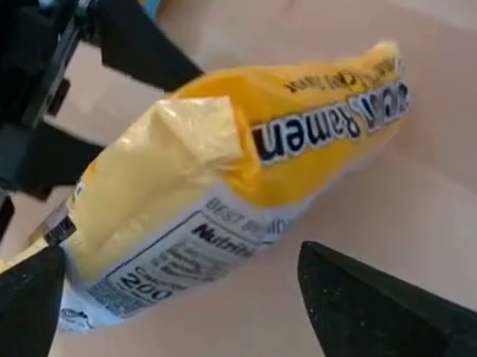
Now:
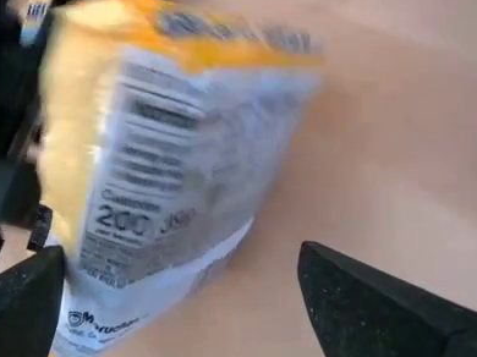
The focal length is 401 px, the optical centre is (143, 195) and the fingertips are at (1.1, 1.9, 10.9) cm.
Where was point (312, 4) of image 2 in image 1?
out of view
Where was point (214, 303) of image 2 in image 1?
[226, 287]
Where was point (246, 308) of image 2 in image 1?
[258, 295]
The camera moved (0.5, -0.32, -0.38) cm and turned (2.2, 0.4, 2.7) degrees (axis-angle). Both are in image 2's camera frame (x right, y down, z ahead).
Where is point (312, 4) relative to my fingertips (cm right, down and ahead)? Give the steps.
In image 1: out of view, so can't triangulate
Depth: about 19.8 cm
Right of the camera: about 8.4 cm
Down from the camera: about -9.6 cm
From the fingertips = (right, down, depth) - fingertips = (8.4, -9.6, 19.8) - (1.1, 1.9, 10.9) = (7.3, -11.5, 8.9) cm
Would the fingertips close on that exact spot? no
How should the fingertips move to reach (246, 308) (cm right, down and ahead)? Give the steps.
In image 1: (258, 295)
Lens distortion: small
With the camera's turn undone = (258, 295) rotated by (-2.2, -0.4, -2.7) degrees = (261, 306)
Parallax in x = 261 - 246 = 15 px
Pixels from centre = 261 - 143 = 118 px
Depth = (focal length * move right - pixels from centre * move ahead) / parallax = (401 * 0.5 - 118 * (-0.38)) / 15 = (200.5 - (-44.84)) / 15 = 245.34 / 15 = 16.4 cm
Right of the camera = (x - centre x) * depth / focal length = (246 - 143) * 16.4 / 401 = 4.2 cm
Down from the camera = (y - centre y) * depth / focal length = (308 - 195) * 16.4 / 401 = 4.6 cm
From the fingertips = (right, down, depth) - fingertips = (4.2, 4.6, 16.4) - (1.1, 1.9, 10.9) = (3.1, 2.7, 5.5) cm
Would the fingertips close on that exact spot? no
